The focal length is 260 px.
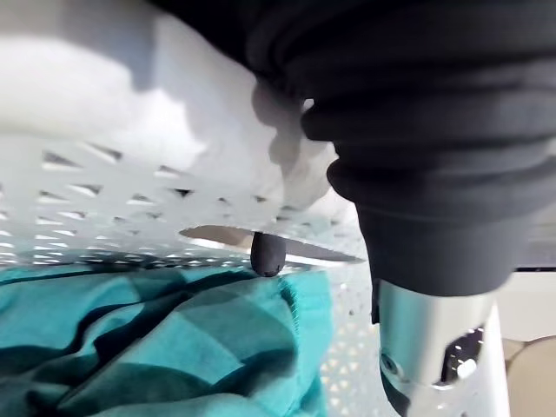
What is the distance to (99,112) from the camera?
5.3 centimetres

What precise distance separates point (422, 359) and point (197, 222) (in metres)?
0.092

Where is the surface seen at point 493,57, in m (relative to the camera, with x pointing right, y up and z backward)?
(0.033, 0.025, -0.041)

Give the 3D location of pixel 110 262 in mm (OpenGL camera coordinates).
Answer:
(-89, -24, -135)

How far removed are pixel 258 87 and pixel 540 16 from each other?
54 mm

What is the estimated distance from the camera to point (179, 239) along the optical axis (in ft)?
0.394

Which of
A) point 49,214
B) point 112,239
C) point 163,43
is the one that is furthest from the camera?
point 112,239

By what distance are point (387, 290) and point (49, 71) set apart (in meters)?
0.096

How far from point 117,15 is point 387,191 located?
6.4 cm

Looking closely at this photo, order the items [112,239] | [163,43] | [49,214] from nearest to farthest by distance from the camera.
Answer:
1. [163,43]
2. [49,214]
3. [112,239]

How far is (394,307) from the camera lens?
8.3 centimetres

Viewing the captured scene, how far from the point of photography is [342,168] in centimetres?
6.9

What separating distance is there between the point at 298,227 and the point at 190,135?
0.057 meters

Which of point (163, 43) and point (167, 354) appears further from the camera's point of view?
point (167, 354)

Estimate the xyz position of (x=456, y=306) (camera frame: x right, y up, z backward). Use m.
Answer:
(0.047, -0.025, -0.072)

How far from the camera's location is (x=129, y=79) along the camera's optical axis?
0.174ft

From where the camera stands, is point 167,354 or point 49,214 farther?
point 167,354

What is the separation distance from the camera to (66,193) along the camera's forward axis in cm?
7.3

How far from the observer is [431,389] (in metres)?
0.094

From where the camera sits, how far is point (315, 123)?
0.207 feet

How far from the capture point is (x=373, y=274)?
8.7cm

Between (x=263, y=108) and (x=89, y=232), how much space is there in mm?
90
